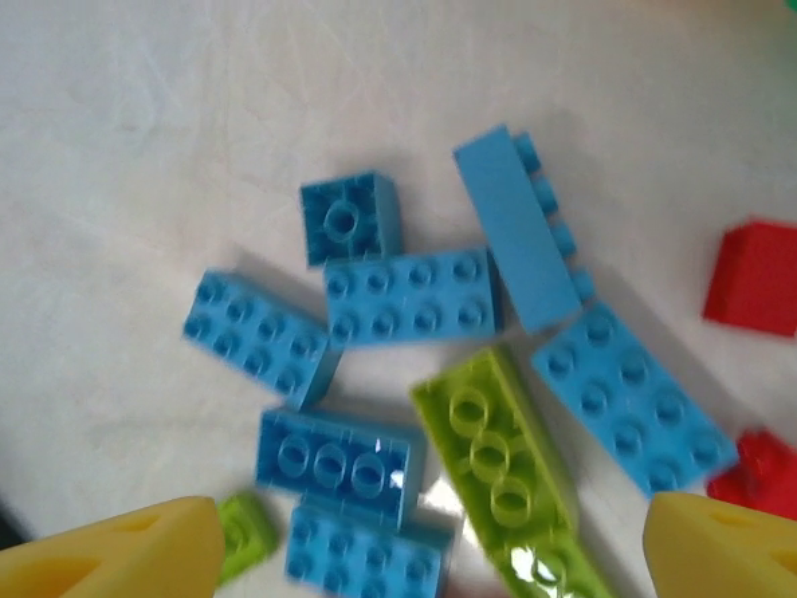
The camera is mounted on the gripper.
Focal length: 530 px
If the small red block at (x=770, y=262) were pushed directly away from the blue brick at (x=600, y=372), would it move to the left or right in the image?
Answer: right
If the small red block at (x=770, y=262) and the blue brick at (x=600, y=372) exchange spots in this image, where does the small red block at (x=770, y=262) sit relative to the blue brick at (x=600, y=372), left or right?
Answer: left
After applying np.flipud to the image, which would appear higher, the blue brick at (x=600, y=372) or the blue lego at (x=514, y=201)?
Answer: the blue brick
If a printer prints this photo starting from its top edge, which of the blue brick at (x=600, y=372) or the small red block at (x=770, y=262) gets printed first?
Answer: the small red block
